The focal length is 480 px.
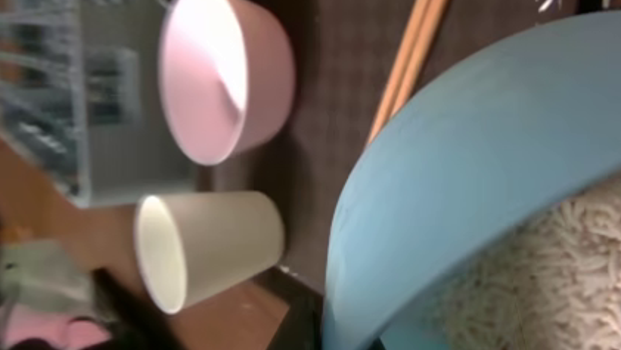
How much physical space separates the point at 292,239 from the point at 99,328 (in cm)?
42.2

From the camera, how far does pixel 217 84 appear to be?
37.0cm

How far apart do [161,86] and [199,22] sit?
0.055 m

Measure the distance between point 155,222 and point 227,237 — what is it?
5.0 centimetres

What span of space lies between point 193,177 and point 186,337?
188mm

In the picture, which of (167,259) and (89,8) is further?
(89,8)

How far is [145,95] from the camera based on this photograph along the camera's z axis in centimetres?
39.4

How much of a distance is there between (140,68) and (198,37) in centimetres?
6.1

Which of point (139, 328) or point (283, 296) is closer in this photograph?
point (283, 296)

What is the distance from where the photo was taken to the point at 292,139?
325mm

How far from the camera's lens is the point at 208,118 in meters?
0.357

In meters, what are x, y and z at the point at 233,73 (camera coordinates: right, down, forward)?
(-0.058, -0.078, 0.363)

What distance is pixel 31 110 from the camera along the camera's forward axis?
0.685 meters

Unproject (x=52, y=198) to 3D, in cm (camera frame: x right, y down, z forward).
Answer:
(-50.1, 4.5, 93.8)

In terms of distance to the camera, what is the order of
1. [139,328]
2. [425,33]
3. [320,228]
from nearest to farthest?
[425,33] < [320,228] < [139,328]

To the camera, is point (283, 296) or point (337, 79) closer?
point (337, 79)

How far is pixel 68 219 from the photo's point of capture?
0.850m

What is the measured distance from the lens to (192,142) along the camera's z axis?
347 millimetres

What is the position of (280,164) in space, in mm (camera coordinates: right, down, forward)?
(-21, -7, 338)

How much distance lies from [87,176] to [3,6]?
504 mm

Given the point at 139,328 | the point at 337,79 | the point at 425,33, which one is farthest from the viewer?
the point at 139,328

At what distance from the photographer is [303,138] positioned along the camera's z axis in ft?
1.037

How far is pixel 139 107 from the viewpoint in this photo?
0.394 meters
